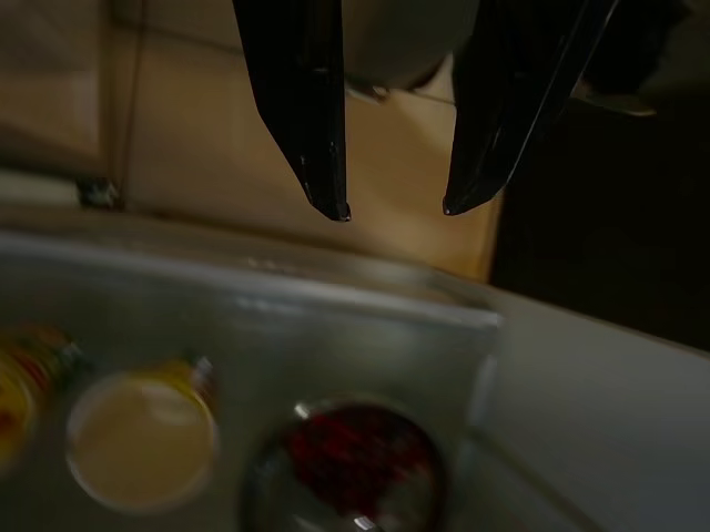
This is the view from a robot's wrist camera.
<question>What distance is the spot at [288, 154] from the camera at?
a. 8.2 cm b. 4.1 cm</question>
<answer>a</answer>
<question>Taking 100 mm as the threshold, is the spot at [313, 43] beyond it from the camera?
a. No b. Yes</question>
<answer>a</answer>
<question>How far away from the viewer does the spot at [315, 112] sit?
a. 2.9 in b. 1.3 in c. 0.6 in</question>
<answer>a</answer>
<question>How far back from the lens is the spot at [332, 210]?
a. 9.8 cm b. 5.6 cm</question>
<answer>a</answer>
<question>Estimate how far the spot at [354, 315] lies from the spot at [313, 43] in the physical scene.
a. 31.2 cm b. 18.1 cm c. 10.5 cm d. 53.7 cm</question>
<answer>a</answer>
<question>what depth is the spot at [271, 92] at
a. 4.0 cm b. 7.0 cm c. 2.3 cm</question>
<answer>b</answer>
